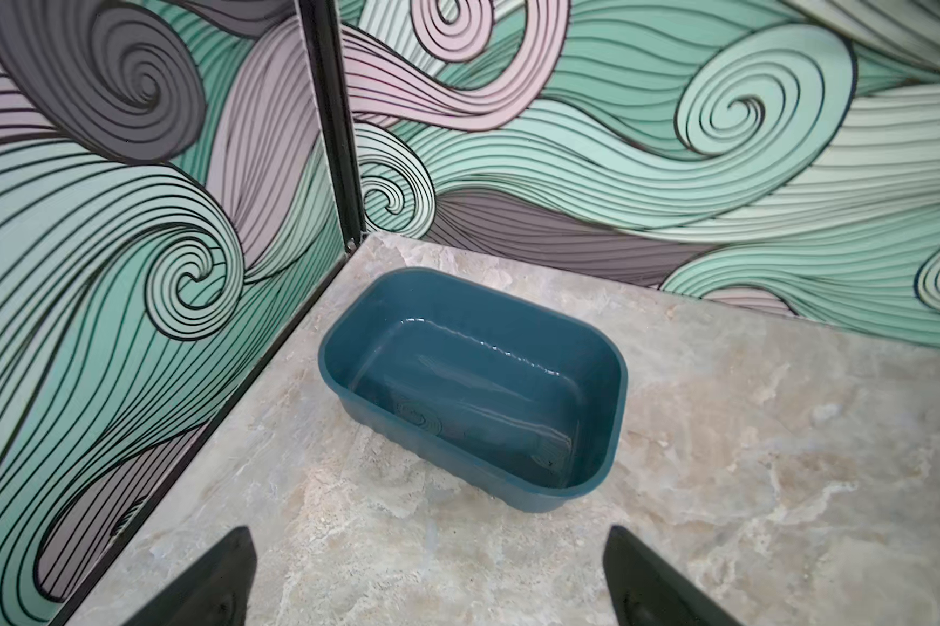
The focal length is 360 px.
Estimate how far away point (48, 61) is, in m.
0.211
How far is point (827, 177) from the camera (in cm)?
35.9
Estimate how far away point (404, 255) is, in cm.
50.1
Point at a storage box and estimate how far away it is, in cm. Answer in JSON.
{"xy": [474, 386], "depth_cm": 36.0}
